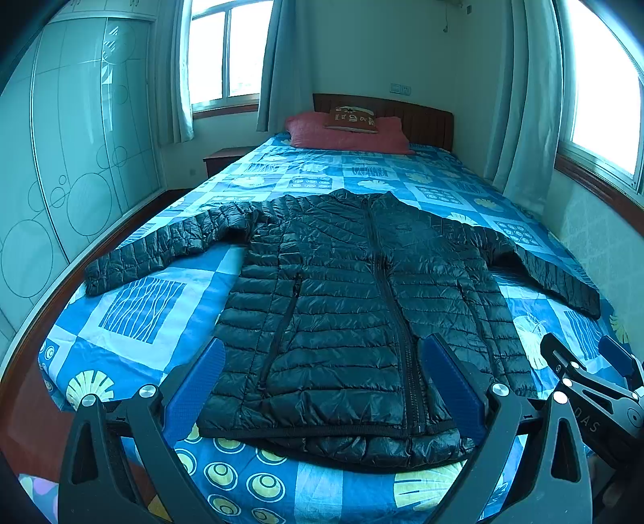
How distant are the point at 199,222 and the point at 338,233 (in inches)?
13.82

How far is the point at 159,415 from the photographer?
0.055 metres

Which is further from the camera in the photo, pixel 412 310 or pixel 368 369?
pixel 412 310

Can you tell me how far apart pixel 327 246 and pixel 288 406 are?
33.9 centimetres

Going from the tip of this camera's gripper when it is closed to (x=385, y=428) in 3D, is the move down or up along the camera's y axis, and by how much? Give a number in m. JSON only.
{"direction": "down", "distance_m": 0.115}

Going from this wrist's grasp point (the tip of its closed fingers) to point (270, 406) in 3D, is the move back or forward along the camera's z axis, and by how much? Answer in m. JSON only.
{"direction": "forward", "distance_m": 0.087}

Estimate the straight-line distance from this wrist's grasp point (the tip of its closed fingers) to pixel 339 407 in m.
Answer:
0.125

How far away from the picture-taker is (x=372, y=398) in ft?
0.708

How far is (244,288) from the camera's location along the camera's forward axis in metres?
0.393

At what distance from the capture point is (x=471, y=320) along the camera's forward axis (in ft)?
1.142

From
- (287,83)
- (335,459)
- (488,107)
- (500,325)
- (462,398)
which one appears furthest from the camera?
(287,83)

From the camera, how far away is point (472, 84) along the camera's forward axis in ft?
3.624

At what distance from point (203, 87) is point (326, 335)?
251.8 cm

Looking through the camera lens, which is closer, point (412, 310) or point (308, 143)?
point (412, 310)

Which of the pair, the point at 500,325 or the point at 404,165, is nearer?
the point at 500,325

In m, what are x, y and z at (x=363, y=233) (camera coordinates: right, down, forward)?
(0.087, -0.080, 0.550)

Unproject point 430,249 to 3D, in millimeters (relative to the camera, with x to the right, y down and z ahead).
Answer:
(237, -44, 513)

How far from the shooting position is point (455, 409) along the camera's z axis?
2.77 inches

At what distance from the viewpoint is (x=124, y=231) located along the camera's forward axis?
165.3cm

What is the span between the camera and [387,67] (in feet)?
4.577

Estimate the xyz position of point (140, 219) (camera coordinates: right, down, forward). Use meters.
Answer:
(-1.785, -0.481, 1.843)

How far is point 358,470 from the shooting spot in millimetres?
189

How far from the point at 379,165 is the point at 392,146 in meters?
0.441

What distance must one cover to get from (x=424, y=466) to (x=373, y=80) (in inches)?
84.69

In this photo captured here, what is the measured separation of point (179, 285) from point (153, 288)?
0.196 feet

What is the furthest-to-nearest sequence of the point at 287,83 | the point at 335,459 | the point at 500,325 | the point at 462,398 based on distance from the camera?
the point at 287,83
the point at 500,325
the point at 335,459
the point at 462,398

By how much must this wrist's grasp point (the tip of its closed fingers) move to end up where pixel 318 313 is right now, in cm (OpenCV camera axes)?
(-0.8, 2.8, 21.9)
